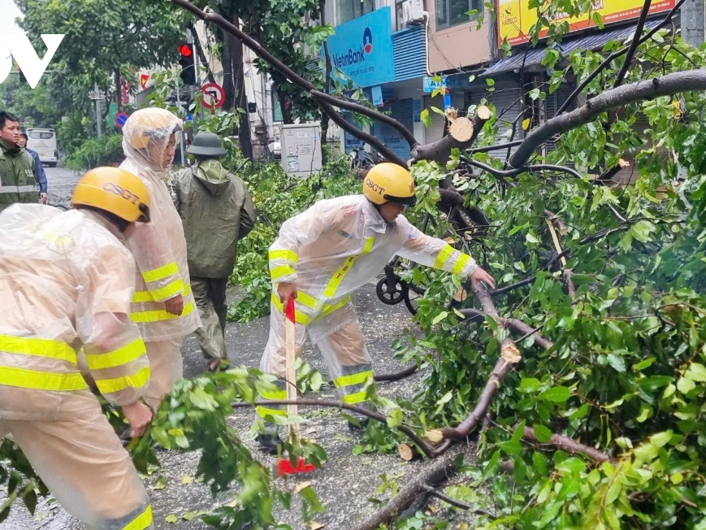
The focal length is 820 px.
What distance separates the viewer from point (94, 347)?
2.70m

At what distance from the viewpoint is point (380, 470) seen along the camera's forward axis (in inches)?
156

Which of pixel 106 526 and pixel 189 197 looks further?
pixel 189 197

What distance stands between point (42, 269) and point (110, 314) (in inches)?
10.4

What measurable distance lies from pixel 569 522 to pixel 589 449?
44 cm

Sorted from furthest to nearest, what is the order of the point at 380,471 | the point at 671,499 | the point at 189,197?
the point at 189,197, the point at 380,471, the point at 671,499

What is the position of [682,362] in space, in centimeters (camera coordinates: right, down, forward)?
(113, 33, 280)

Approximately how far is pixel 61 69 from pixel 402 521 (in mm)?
28000

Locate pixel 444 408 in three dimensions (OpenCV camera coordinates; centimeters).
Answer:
(48, 75, 426)

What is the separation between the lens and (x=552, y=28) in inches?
207

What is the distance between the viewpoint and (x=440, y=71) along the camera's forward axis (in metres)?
17.4

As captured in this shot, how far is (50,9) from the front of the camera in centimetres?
2605

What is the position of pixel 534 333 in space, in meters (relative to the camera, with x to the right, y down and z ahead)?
(0.75, 0.29, 3.41)

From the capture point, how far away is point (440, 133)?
729 inches

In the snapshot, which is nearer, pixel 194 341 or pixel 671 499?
pixel 671 499

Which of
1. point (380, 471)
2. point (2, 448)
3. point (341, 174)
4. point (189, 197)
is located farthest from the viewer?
point (341, 174)

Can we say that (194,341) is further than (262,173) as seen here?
No

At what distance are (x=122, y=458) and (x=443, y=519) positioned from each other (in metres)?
1.30

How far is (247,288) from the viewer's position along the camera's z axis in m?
7.58

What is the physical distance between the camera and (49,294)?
8.63ft

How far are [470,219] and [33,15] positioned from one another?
2806cm

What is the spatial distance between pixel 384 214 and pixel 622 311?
141cm

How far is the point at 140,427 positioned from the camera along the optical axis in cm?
285
